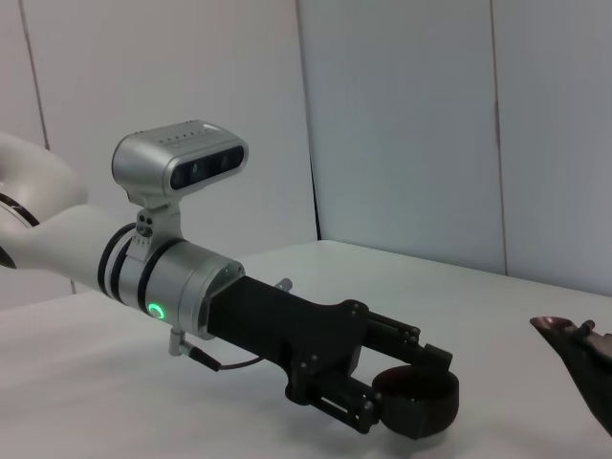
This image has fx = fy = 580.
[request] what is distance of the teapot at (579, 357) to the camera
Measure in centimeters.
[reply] That's 22.2 cm.
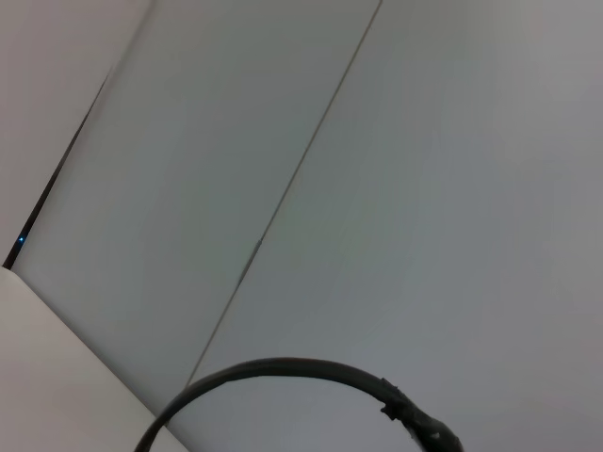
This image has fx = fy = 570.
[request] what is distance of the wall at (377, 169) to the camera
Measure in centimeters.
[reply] That's 52.9 cm.
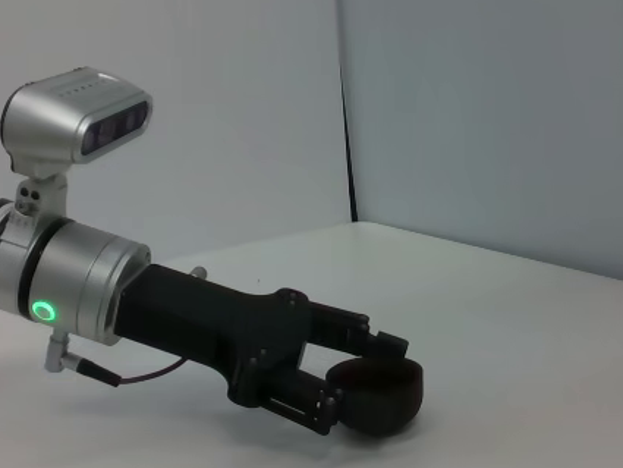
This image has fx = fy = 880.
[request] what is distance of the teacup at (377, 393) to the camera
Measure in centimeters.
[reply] That's 46.7 cm.
